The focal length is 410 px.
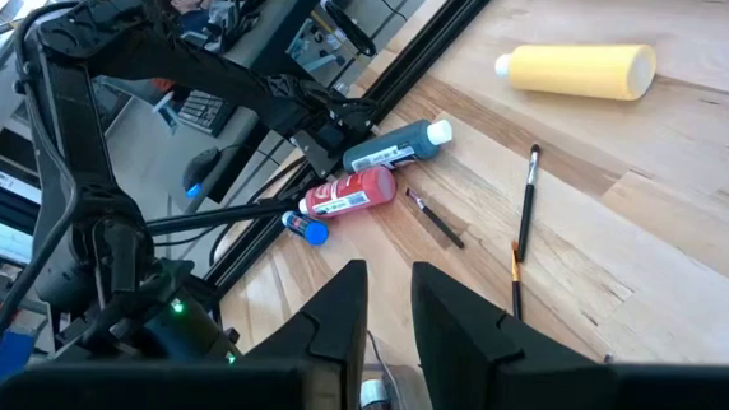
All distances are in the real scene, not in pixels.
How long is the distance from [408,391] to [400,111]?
0.420 m

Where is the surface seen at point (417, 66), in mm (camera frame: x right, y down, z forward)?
(84, -221, 666)

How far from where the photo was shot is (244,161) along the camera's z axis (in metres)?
0.924

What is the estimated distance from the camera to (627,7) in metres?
0.465

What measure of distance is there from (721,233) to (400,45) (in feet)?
1.922

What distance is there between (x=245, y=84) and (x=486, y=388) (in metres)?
0.559

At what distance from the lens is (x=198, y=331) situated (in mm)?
283

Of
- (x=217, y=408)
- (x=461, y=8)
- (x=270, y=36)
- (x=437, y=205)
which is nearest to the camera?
(x=217, y=408)

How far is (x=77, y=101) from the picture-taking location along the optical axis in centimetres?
34.5

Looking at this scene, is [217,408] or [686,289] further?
[686,289]

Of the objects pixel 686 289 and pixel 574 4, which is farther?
pixel 574 4

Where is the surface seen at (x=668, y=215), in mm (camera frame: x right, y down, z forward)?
(239, 8, 332)

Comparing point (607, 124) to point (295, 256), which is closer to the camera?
point (607, 124)

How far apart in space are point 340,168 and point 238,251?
9.90 inches

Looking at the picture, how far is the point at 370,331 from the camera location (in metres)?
0.469

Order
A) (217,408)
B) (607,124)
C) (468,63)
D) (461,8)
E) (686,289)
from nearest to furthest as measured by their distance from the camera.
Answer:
(217,408), (686,289), (607,124), (468,63), (461,8)

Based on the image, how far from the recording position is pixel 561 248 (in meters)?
0.375

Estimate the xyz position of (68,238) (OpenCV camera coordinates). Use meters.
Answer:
(-0.203, 0.023, 0.275)

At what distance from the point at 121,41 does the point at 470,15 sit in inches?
19.61

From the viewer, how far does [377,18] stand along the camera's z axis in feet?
9.872

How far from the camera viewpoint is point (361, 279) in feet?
0.305

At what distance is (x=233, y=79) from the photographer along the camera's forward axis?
53.7 centimetres

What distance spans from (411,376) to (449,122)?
0.329 meters
